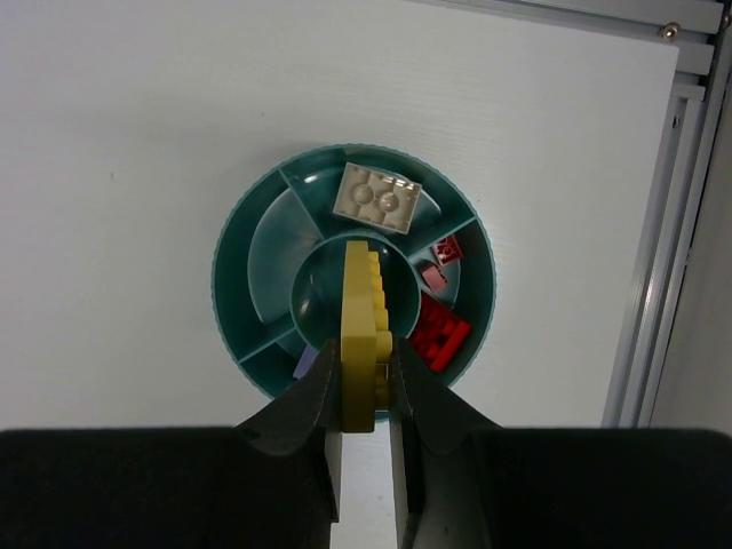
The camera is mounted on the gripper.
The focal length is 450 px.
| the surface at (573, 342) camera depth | 14 inches. |
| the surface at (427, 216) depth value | 12 inches. |
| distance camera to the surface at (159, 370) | 13 inches. |
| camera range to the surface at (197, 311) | 13 inches. |
